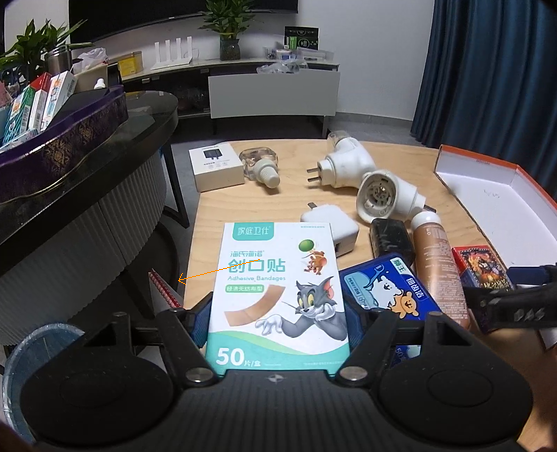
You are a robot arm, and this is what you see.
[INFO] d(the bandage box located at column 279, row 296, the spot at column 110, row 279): 34.5 centimeters
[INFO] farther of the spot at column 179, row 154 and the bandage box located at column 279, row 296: the spot at column 179, row 154
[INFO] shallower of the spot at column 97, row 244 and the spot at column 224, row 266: the spot at column 224, row 266
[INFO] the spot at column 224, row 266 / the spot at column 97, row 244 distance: 28.4 centimeters
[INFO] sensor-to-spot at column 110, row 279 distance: 34.5 centimeters
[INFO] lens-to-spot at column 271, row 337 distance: 11.1 centimeters
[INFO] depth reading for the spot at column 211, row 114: 111.5 centimeters
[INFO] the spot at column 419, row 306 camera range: 13.9 centimeters
